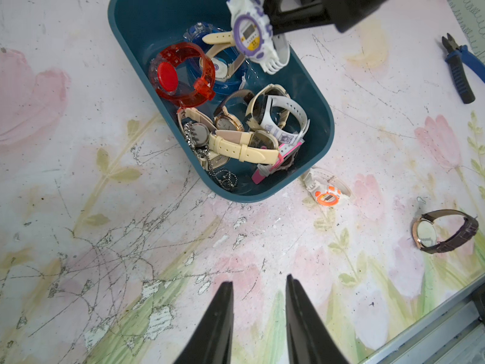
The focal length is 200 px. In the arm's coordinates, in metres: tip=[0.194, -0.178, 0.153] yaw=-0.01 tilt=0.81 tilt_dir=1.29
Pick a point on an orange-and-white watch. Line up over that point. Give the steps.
Orange-and-white watch: pixel (329, 191)
Where the gripper would land: (224, 265)
Error right in the picture ≈ 0.120 m
Error up in the picture ≈ 0.079 m
Picture right, in the arm's axes = (cos(yaw), sin(yaw)) = (cos(-0.01), sin(-0.01)) = (1.000, -0.010)
Picture up, in the arm's axes = (-sin(yaw), cos(yaw)) = (0.010, 1.000)
Move = error right × picture right + error up × picture up = 0.120 × (1.000, -0.010) + 0.079 × (0.010, 1.000) = (0.121, 0.078) m
Goal = tip + move = (0.194, -0.178) + (0.121, 0.078) = (0.315, -0.100) m
Distance to move = √(0.121² + 0.078²) = 0.144 m
Lined up before moving (within 0.02 m)? 0.144 ≥ 0.02, so no
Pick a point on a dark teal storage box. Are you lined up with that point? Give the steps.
Dark teal storage box: pixel (150, 24)
Where the gripper would land: (224, 265)
Error right in the picture ≈ -0.105 m
Error up in the picture ≈ 0.253 m
Picture right, in the arm's axes = (cos(yaw), sin(yaw)) = (cos(-0.01), sin(-0.01)) = (1.000, -0.010)
Picture up, in the arm's axes = (-sin(yaw), cos(yaw)) = (0.010, 1.000)
Move = error right × picture right + error up × picture up = -0.105 × (1.000, -0.010) + 0.253 × (0.010, 1.000) = (-0.102, 0.254) m
Goal = tip + move = (0.194, -0.178) + (-0.102, 0.254) = (0.092, 0.076) m
Distance to move = √((-0.102)² + 0.254²) = 0.274 m
Lined up (within 0.02 m)? 0.274 ≥ 0.02, so no
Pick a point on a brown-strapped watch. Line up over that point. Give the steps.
Brown-strapped watch: pixel (423, 228)
Where the gripper would land: (224, 265)
Error right in the picture ≈ 0.302 m
Error up in the picture ≈ 0.043 m
Picture right, in the arm's axes = (cos(yaw), sin(yaw)) = (cos(-0.01), sin(-0.01)) = (1.000, -0.010)
Picture up, in the arm's axes = (-sin(yaw), cos(yaw)) = (0.010, 1.000)
Move = error right × picture right + error up × picture up = 0.302 × (1.000, -0.010) + 0.043 × (0.010, 1.000) = (0.302, 0.040) m
Goal = tip + move = (0.194, -0.178) + (0.302, 0.040) = (0.496, -0.138) m
Distance to move = √(0.302² + 0.040²) = 0.305 m
Lined up before moving (within 0.02 m)? 0.305 ≥ 0.02, so no
